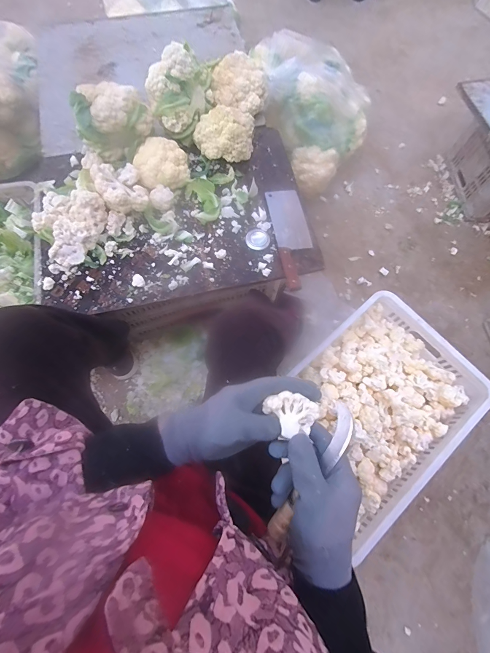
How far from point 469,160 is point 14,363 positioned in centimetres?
162.7

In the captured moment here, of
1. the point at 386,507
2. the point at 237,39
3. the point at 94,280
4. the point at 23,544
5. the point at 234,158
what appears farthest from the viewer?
the point at 237,39

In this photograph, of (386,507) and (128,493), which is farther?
(386,507)

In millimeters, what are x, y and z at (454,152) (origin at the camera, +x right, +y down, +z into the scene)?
(868, -720, 1258)

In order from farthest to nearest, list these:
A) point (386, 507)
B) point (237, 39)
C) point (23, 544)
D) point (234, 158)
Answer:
point (237, 39), point (234, 158), point (386, 507), point (23, 544)

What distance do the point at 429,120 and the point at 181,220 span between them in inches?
54.00

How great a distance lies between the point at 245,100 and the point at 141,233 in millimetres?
485

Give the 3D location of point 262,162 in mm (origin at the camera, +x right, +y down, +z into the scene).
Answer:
(49, -479, 878)

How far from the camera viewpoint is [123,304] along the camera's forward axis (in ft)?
2.37

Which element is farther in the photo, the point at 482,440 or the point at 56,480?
the point at 482,440

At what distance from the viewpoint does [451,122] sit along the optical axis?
139.0 centimetres

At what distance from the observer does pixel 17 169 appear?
3.555 ft

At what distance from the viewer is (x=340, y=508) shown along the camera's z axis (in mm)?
304

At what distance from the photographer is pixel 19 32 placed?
3.501 ft

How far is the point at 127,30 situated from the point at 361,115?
2.851 feet

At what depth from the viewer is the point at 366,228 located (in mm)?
1176

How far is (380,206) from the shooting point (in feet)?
4.00

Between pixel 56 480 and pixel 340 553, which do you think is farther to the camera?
pixel 56 480

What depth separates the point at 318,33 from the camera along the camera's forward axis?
1.72 metres

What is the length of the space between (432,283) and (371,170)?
21.84 inches

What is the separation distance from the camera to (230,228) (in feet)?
2.62

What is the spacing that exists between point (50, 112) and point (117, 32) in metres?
0.39

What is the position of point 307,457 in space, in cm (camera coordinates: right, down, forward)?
(6.8, 14.4, 32.6)
